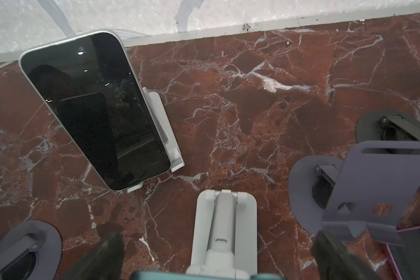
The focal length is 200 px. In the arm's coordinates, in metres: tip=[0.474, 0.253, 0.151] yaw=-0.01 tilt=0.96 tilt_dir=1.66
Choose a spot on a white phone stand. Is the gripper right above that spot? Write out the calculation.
White phone stand: pixel (224, 223)
Going straight down, the gripper lands at: (227, 239)
Error right in the image ≈ -0.003 m
Error up in the image ≈ 0.012 m
Image right, in the arm's axes = (cos(yaw), sin(yaw)) = (cos(-0.01), sin(-0.01)) = (1.000, -0.010)
Image up, in the arm's axes = (-sin(yaw), cos(yaw)) = (0.010, 1.000)
Move = error right · image right + error up · image up = -0.003 · (1.000, -0.010) + 0.012 · (0.010, 1.000) = (-0.003, 0.012) m
Target = tip + move = (0.474, 0.253) + (-0.003, 0.012) = (0.471, 0.265) m
Length of the move = √((-0.003)² + 0.012²) = 0.012 m
Lined up (within 0.02 m)? 0.012 < 0.02, so yes
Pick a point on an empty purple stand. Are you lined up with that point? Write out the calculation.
Empty purple stand: pixel (371, 186)
Going straight down, the gripper lands at: (227, 239)
Error right in the image ≈ 0.110 m
Error up in the image ≈ 0.031 m
Image right, in the arm's axes = (cos(yaw), sin(yaw)) = (cos(-0.01), sin(-0.01)) = (1.000, -0.010)
Image up, in the arm's axes = (-sin(yaw), cos(yaw)) = (0.010, 1.000)
Move = error right · image right + error up · image up = 0.110 · (1.000, -0.010) + 0.031 · (0.010, 1.000) = (0.110, 0.030) m
Target = tip + move = (0.474, 0.253) + (0.110, 0.030) = (0.584, 0.283) m
Length of the move = √(0.110² + 0.030²) = 0.114 m
Lined up (within 0.02 m)? 0.114 ≥ 0.02, so no
